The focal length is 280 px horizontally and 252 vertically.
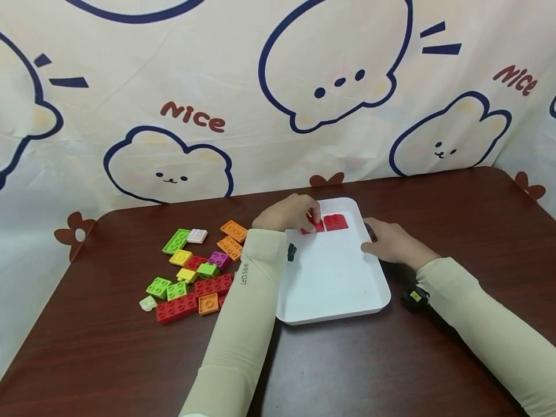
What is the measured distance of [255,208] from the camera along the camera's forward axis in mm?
667

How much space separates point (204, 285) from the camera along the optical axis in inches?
19.84

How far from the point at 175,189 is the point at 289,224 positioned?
32.2 centimetres

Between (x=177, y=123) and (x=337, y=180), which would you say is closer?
(x=177, y=123)

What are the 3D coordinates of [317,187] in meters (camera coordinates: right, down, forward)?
(0.099, -0.060, 0.687)

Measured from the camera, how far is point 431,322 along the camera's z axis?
0.41 meters

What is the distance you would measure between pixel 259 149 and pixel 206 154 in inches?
4.13

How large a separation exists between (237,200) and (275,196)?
0.09 metres

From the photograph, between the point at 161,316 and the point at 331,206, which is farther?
the point at 331,206

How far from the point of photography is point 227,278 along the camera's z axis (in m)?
0.51

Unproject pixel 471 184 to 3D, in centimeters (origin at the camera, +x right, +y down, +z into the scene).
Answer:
(46.8, -6.6, 61.9)

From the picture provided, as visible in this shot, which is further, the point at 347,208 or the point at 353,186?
the point at 353,186

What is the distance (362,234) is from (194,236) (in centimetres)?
34.6

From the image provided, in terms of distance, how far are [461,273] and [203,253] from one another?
448 millimetres

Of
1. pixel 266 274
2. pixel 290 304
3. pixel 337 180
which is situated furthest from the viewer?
pixel 337 180

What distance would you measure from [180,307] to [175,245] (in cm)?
15.4

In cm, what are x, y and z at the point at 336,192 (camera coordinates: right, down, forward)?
(14.6, -4.3, 67.3)

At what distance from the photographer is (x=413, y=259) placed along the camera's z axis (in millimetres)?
393

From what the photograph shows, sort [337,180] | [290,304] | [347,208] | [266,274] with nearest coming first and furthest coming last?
[266,274] < [290,304] < [347,208] < [337,180]

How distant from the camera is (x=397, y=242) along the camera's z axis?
417 millimetres

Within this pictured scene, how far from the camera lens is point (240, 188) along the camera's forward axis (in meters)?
0.67

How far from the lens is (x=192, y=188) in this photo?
2.159 ft

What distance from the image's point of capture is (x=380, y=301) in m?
0.44
